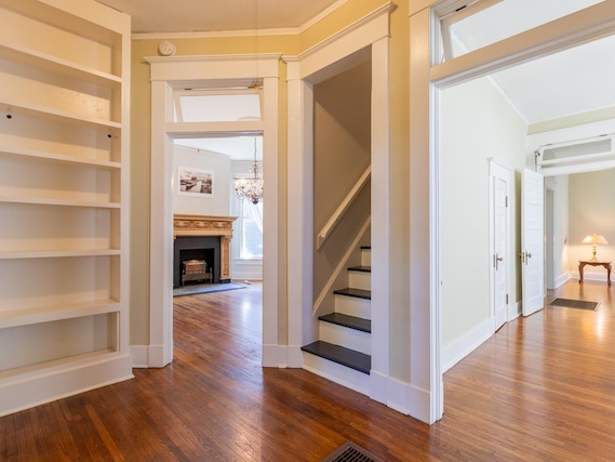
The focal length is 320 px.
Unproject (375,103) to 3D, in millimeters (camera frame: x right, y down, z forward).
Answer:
(469, -883, 2240)

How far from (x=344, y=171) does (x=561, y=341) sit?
298 cm

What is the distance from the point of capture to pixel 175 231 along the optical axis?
6.71 meters

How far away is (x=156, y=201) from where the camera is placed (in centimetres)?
276

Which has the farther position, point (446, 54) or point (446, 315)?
point (446, 315)

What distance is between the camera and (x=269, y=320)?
279 cm

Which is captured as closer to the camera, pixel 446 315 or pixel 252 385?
pixel 252 385

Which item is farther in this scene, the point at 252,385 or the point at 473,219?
the point at 473,219

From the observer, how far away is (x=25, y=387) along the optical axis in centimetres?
208

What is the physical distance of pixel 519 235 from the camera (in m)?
4.68

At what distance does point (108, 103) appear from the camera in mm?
2619

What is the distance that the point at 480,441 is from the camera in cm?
180

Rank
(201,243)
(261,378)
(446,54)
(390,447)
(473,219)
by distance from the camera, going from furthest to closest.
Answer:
(201,243) > (473,219) > (261,378) > (446,54) > (390,447)

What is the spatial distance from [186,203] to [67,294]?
4953 mm

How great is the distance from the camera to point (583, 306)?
5.17 meters

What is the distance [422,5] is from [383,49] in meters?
0.31

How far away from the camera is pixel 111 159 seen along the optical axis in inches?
102

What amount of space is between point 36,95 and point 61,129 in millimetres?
257

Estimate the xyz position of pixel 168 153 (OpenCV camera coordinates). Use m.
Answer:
(-1.24, -0.69, 2.83)

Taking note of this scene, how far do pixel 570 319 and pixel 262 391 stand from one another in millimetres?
4413

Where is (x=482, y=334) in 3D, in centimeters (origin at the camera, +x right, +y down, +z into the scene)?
(188, 112, 350)

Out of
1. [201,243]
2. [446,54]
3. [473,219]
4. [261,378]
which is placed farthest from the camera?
[201,243]

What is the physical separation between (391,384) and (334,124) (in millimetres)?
2282
